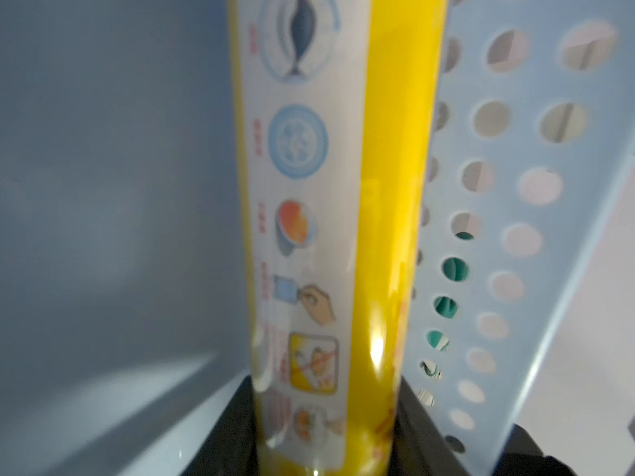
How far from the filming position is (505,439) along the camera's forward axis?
10.8cm

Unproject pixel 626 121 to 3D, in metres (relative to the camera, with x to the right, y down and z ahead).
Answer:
(0.068, -0.024, 0.061)

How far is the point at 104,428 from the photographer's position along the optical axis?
7.0 centimetres

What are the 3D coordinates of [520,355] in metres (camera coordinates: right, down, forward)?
(0.068, 0.037, 0.093)

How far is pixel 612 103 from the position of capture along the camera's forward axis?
6.1 cm

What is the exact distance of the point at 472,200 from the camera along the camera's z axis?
85 mm

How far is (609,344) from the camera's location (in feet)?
1.23

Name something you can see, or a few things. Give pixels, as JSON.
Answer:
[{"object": "roll", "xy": [345, 205]}]

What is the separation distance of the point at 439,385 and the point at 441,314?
0.104 ft

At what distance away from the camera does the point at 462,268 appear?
95mm

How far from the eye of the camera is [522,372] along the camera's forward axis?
0.310 ft

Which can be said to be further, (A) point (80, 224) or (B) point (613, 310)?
(B) point (613, 310)

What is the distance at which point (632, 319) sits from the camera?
35.6 centimetres

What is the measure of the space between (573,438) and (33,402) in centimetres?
65.3

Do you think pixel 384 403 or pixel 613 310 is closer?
pixel 384 403

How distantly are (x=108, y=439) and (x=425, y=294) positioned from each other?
0.347ft

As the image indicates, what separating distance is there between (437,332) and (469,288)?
0.89 inches

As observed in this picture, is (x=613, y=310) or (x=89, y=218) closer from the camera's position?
(x=89, y=218)
